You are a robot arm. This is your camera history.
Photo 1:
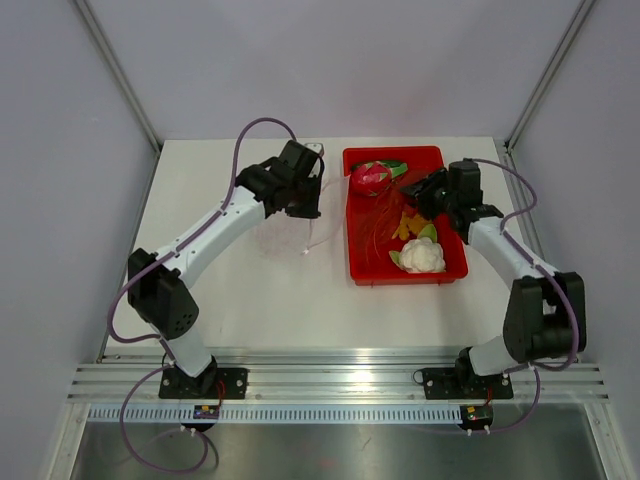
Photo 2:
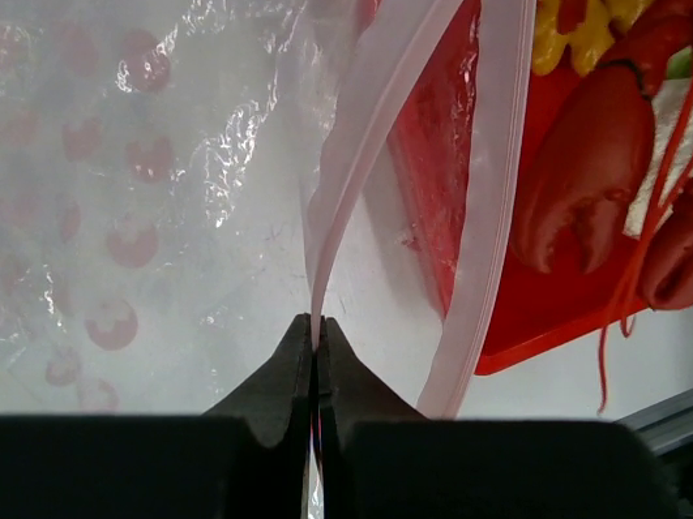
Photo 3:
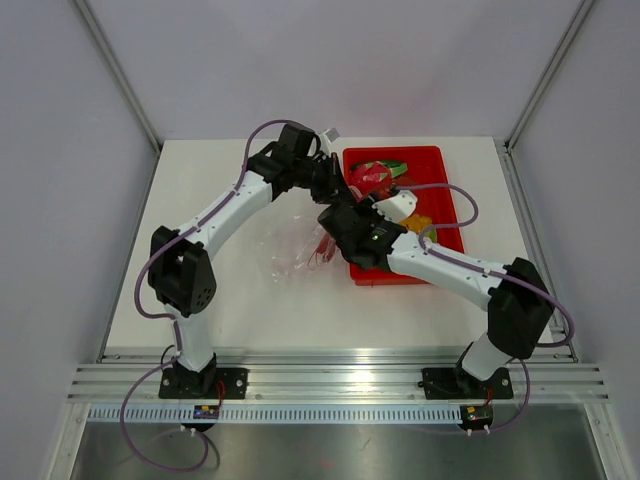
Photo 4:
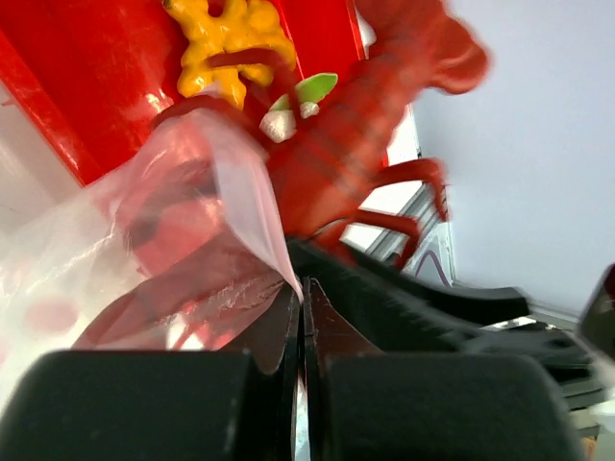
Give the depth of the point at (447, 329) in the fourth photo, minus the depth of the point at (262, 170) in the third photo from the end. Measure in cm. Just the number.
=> -16.2
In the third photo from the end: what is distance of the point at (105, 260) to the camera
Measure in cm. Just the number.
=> 29.0
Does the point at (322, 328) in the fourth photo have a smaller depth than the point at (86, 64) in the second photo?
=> Yes
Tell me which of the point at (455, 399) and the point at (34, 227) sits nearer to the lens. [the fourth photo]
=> point at (455, 399)
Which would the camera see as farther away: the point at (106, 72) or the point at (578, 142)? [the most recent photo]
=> point at (578, 142)
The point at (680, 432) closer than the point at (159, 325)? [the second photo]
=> No
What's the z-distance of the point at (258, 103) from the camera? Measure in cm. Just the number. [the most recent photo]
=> 37.5
